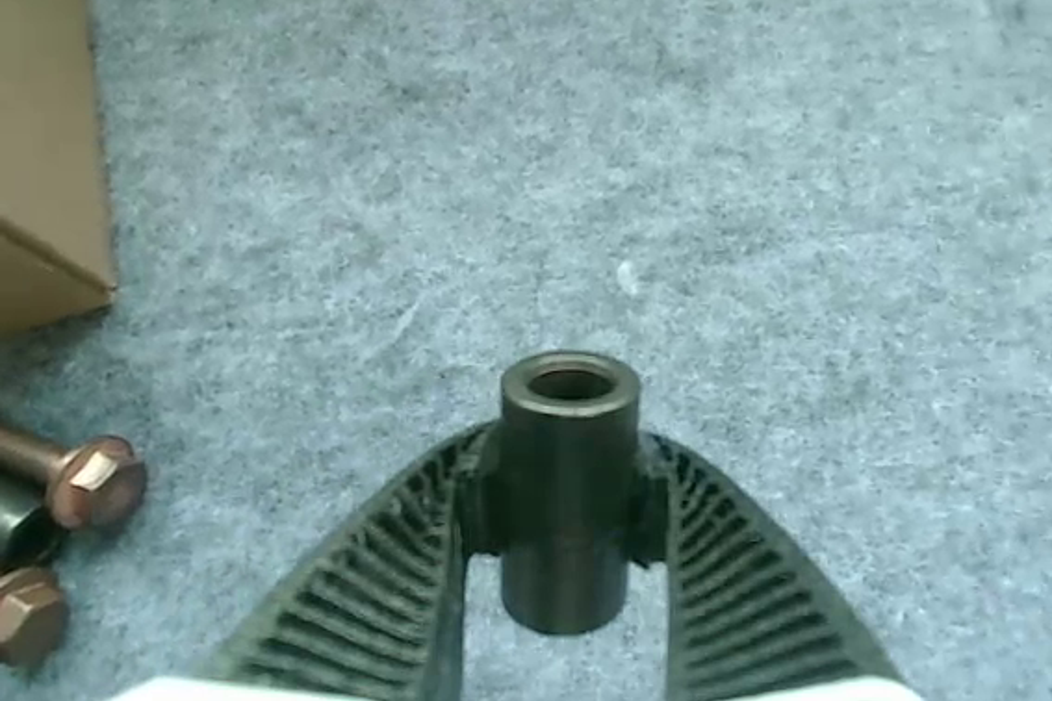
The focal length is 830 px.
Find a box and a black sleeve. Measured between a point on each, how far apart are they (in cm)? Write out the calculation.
Box: at (38, 88), depth ≈ 19.8 cm
Black sleeve: at (566, 421), depth ≈ 10.3 cm
Difference across the image ≈ 14.5 cm
Depth difference = 19.8 − 10.3 = 9.5 cm
Straight-line distance = √(difference across the image² + depth difference²) = √(14.5² + 9.5²) = 17.3 cm
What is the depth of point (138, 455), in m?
0.19
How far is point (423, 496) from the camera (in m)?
0.11
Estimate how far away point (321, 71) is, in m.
0.23
